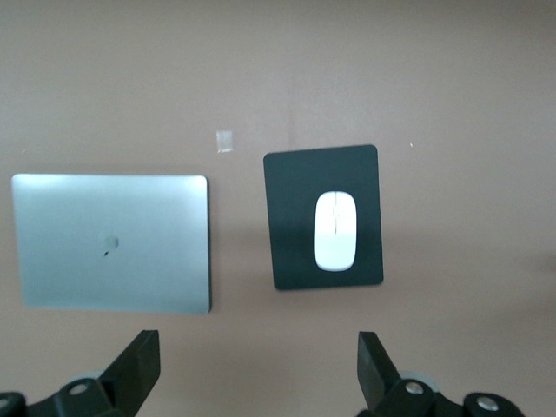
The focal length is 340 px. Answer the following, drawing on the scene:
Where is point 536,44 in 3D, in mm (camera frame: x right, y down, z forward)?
(342, -224, 448)

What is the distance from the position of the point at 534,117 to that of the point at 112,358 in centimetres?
72.8

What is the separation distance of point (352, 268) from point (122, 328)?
0.376 meters

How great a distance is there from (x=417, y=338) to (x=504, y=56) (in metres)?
0.417

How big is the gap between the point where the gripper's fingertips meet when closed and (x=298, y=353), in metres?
0.392

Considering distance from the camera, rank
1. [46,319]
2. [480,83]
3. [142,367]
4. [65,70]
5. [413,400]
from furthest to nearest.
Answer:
[46,319], [65,70], [480,83], [142,367], [413,400]

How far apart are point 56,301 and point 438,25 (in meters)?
0.697

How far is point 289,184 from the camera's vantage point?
0.492 metres

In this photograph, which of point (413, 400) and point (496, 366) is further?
point (496, 366)

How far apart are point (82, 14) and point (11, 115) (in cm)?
18.8

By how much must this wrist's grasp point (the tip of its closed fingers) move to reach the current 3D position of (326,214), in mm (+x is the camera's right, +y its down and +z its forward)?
(75, -60, 314)

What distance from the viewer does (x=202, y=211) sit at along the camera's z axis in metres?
0.494

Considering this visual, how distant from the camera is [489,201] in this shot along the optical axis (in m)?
0.476

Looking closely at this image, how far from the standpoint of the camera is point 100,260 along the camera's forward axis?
0.513 metres

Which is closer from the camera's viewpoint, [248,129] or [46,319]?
[248,129]

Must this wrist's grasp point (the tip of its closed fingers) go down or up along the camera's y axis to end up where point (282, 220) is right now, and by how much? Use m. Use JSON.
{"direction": "up", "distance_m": 0.051}

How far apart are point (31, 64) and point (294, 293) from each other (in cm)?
51.9

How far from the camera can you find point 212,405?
542 millimetres

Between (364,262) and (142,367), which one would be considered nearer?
(142,367)

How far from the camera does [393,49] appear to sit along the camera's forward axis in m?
0.460

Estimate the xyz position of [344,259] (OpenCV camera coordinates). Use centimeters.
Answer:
(9.3, 6.8, 48.9)

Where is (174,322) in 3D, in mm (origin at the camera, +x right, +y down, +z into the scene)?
(-168, 174, 529)

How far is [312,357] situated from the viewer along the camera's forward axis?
521 millimetres

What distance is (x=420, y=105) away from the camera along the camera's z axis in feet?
1.531

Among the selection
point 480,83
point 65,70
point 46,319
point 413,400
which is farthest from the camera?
point 46,319

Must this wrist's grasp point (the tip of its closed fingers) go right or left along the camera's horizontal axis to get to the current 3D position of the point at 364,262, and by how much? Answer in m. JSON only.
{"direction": "right", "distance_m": 0.134}

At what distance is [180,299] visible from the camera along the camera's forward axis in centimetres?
51.4
